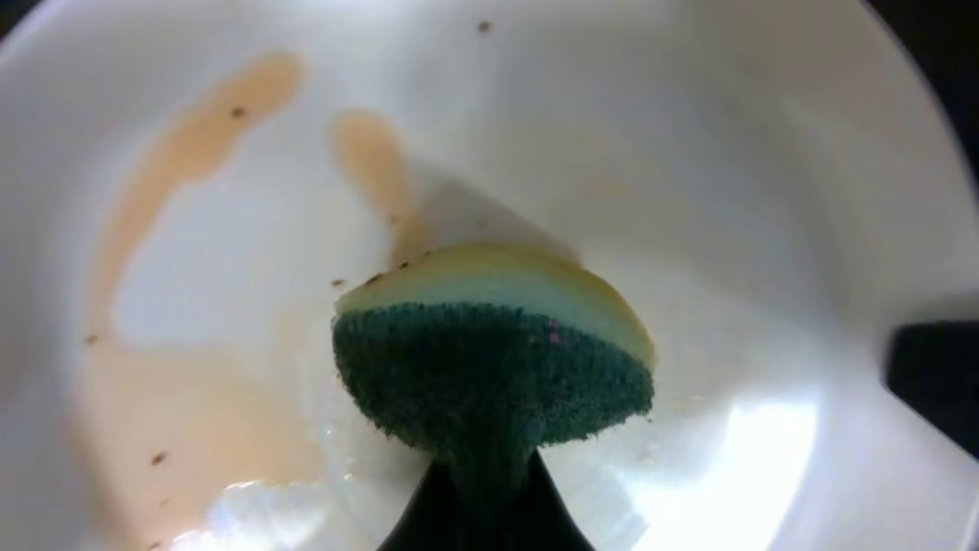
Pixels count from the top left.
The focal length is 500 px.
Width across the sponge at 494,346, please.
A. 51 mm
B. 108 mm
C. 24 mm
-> A
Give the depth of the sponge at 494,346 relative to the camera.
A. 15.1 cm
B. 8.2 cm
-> B
